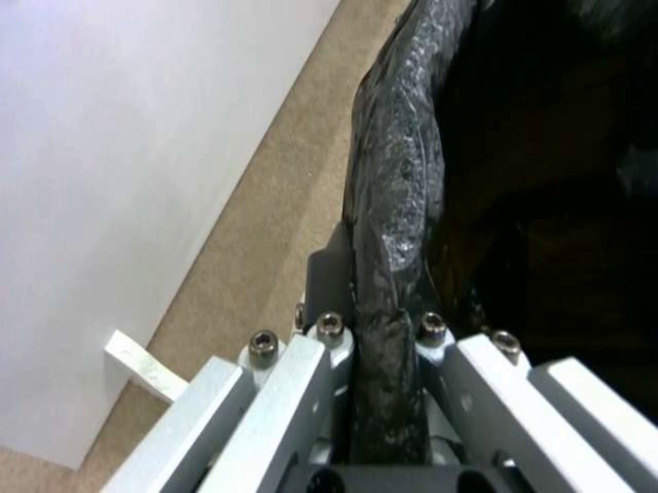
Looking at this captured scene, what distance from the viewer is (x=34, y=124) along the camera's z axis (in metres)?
0.272

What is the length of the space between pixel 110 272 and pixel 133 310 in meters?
0.074

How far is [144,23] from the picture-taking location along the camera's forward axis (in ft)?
1.145

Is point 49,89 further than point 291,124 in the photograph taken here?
No

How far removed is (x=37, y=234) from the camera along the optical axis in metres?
0.298

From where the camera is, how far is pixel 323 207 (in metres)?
0.680

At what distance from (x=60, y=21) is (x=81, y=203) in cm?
12.5

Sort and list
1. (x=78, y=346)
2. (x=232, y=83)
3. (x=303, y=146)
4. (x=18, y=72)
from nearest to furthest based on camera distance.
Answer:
(x=18, y=72)
(x=78, y=346)
(x=232, y=83)
(x=303, y=146)

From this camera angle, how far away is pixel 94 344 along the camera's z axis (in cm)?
40.1

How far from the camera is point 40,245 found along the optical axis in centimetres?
30.4

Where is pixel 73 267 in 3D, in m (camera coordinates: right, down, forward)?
(-0.263, 0.017, 0.343)

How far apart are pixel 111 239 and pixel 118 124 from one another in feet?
0.333

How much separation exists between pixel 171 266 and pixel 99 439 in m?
0.203

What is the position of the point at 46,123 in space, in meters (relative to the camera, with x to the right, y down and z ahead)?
(-0.238, -0.078, 0.282)

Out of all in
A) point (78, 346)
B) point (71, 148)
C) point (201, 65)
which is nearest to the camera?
point (71, 148)

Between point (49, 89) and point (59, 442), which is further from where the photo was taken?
point (59, 442)

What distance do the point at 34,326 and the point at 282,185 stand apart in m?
0.445

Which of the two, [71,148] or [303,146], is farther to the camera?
[303,146]

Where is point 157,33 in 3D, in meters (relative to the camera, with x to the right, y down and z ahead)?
(-0.189, -0.178, 0.370)

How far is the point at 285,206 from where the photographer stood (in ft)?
2.207

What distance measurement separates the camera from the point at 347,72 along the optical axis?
868mm

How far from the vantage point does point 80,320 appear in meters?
0.370

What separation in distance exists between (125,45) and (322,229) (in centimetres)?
39.7
